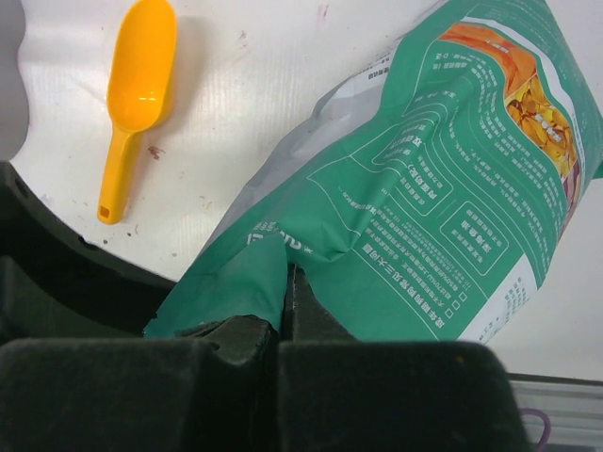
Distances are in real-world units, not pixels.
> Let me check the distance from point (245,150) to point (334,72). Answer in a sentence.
It's about 123 mm.
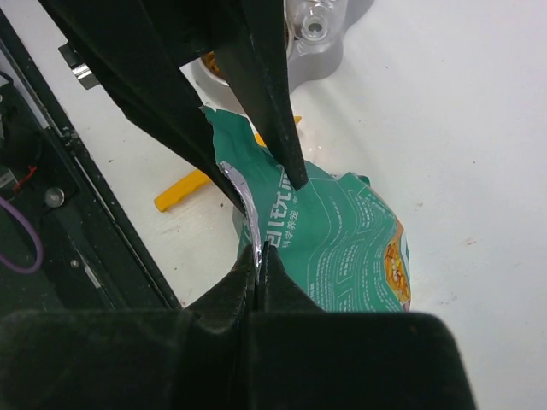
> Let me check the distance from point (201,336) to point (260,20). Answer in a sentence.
It's about 99 mm.
